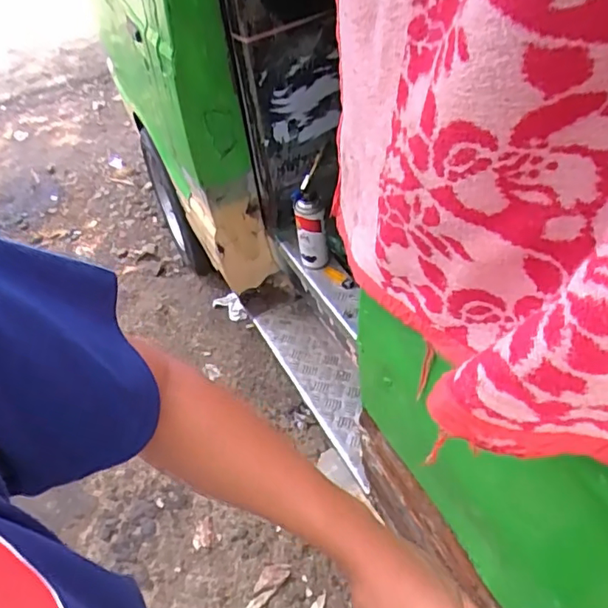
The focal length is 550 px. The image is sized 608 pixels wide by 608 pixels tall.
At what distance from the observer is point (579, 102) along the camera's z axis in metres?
0.30

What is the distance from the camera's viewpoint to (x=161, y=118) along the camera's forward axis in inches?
54.29

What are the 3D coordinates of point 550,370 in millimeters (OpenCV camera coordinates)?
(128, 35, 288)

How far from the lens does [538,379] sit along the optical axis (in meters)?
0.30

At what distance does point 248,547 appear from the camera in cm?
130.6

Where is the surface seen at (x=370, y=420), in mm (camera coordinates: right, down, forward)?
(95, 168, 794)

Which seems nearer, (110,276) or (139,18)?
(110,276)

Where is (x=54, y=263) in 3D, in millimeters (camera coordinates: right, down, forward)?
(-158, -26, 351)

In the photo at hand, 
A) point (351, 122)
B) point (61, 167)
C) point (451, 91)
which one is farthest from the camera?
point (61, 167)

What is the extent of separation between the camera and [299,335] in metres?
1.43

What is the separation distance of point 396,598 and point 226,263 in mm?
1031

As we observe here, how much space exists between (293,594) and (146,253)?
52.20 inches

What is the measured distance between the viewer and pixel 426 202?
0.42m

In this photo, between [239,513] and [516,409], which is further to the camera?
[239,513]

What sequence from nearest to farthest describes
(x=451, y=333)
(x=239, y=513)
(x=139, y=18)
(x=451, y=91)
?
(x=451, y=91), (x=451, y=333), (x=139, y=18), (x=239, y=513)

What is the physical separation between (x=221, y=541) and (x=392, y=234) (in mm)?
1063

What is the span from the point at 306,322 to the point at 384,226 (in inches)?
36.99

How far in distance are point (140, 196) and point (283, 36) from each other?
4.317 feet

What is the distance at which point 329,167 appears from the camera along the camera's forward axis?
4.076ft

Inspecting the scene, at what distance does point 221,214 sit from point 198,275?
23.81 inches

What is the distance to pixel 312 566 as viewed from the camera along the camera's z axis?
4.155ft

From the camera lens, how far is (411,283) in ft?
1.71

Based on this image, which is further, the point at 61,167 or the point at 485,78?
the point at 61,167
